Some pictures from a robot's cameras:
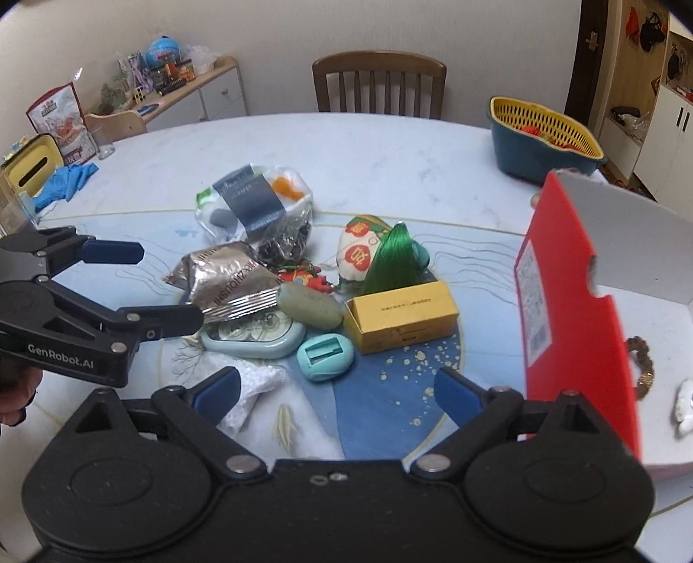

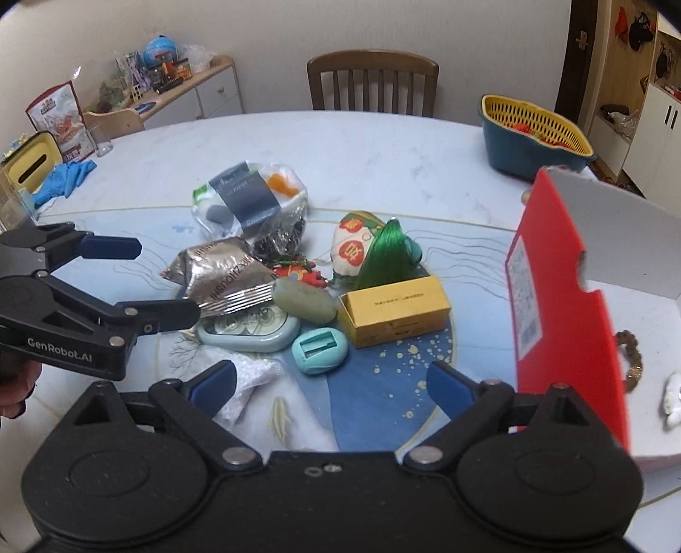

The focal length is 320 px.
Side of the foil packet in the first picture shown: left.
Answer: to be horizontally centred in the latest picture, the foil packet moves right.
